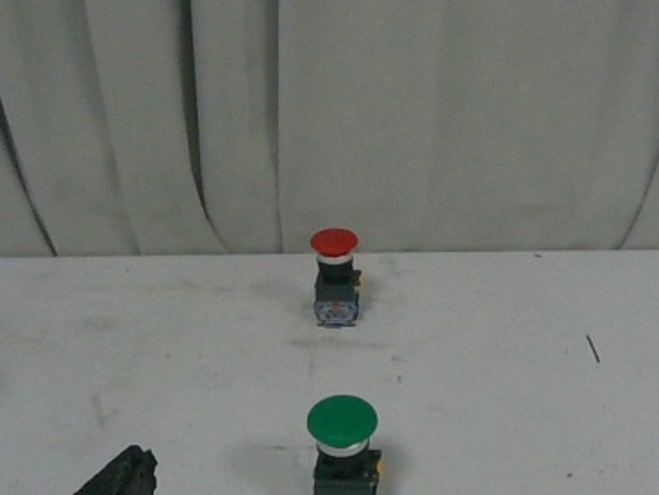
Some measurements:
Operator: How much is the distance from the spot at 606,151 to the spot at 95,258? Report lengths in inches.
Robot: 19.5 inches
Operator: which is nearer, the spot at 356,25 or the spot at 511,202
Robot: The spot at 356,25
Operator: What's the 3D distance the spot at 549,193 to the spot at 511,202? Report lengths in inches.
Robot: 1.4 inches
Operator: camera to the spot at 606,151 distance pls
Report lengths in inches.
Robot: 24.5 inches
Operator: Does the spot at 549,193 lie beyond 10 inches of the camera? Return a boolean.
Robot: True
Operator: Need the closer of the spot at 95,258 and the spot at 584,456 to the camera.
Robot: The spot at 584,456
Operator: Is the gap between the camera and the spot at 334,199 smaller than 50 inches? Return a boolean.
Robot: True
